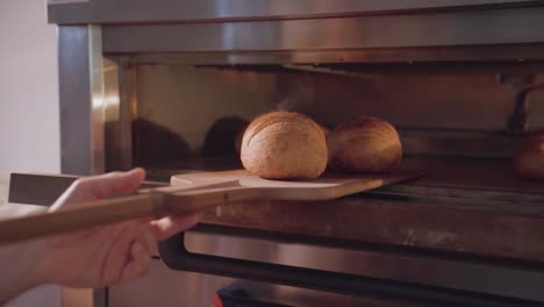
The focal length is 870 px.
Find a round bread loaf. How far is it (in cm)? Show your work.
Position in the image: (284, 147)
Edge pixels: (242, 143), (326, 150)
Size in pixels = sqrt((326 - 242)**2 + (150 - 143)**2) = 84 px
True size ~ 18.5 cm
Depth = focal length * true size / size in pixels = 870 * 18.5 / 84 = 191.6 cm
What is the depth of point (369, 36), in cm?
190.6
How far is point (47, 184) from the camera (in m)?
1.90
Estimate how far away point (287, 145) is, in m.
1.89
